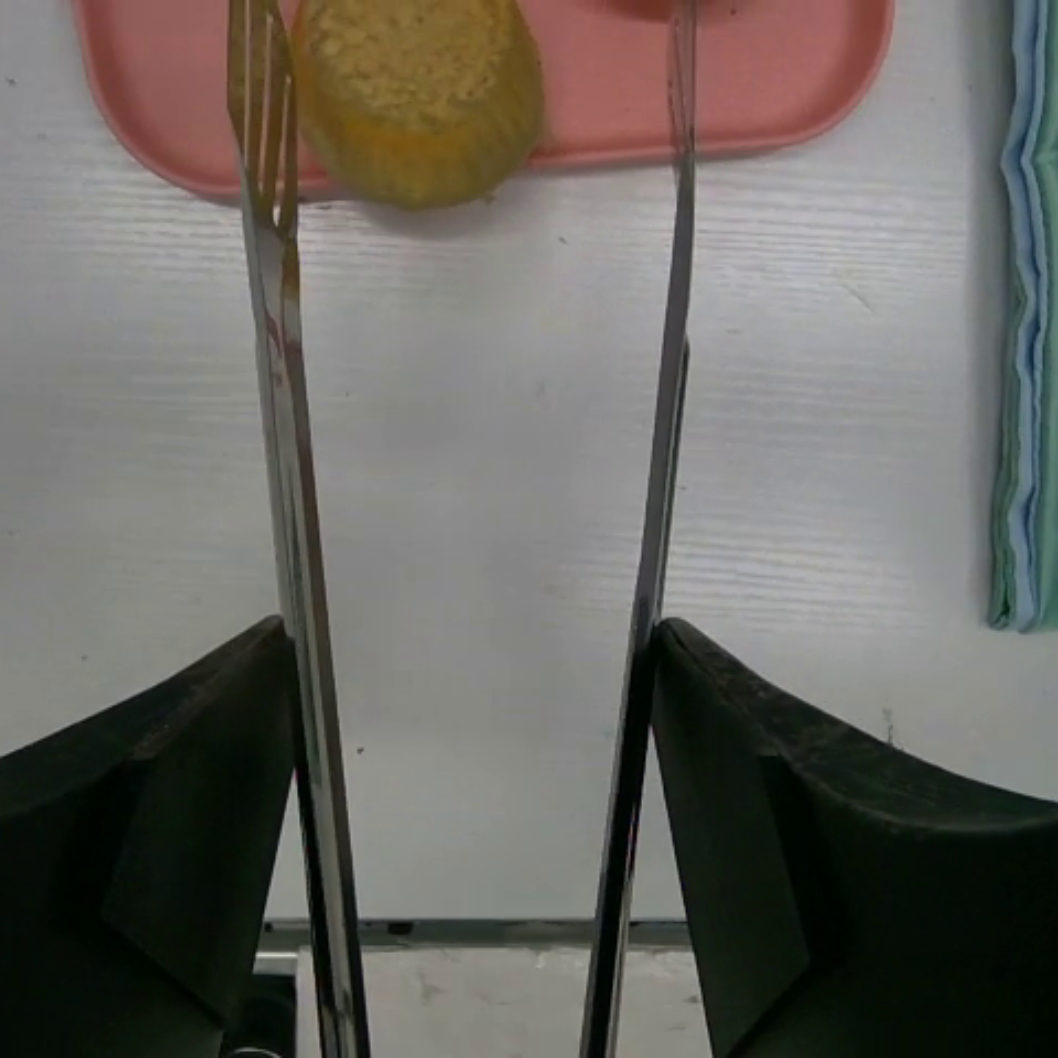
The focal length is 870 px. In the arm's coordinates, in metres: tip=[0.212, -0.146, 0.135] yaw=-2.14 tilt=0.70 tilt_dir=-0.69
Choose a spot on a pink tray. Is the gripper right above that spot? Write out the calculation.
Pink tray: at (770, 91)
Spot straight below the gripper: (450, 515)
Gap right in the picture ≈ 0.094 m
Gap up in the picture ≈ 0.123 m
Picture right, in the arm's axes = (cos(yaw), sin(yaw)) = (cos(-2.14), sin(-2.14)) = (-0.539, -0.842)
Picture up, in the arm's axes = (-sin(yaw), cos(yaw)) = (0.842, -0.539)
Move = gap right * picture right + gap up * picture up = 0.094 * (-0.539, -0.842) + 0.123 * (0.842, -0.539) = (0.053, -0.145) m
New position = tip + move = (0.212, -0.146) + (0.053, -0.145) = (0.265, -0.291) m
Distance to move = sqrt(0.053^2 + (-0.145)^2) = 0.154 m
Lined up (within 0.02 m)? 0.154 >= 0.02, so no
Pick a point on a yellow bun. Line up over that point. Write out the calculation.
Yellow bun: at (419, 91)
Spot straight below the gripper: (450, 515)
Gap right in the picture ≈ -0.007 m
Gap up in the picture ≈ 0.107 m
Picture right, in the arm's axes = (cos(yaw), sin(yaw)) = (cos(-2.14), sin(-2.14)) = (-0.539, -0.842)
Picture up, in the arm's axes = (-sin(yaw), cos(yaw)) = (0.842, -0.539)
Move = gap right * picture right + gap up * picture up = -0.007 * (-0.539, -0.842) + 0.107 * (0.842, -0.539) = (0.094, -0.052) m
New position = tip + move = (0.212, -0.146) + (0.094, -0.052) = (0.306, -0.198) m
Distance to move = sqrt(0.094^2 + (-0.052)^2) = 0.107 m
Already lined up (within 0.02 m)? 0.107 >= 0.02, so no
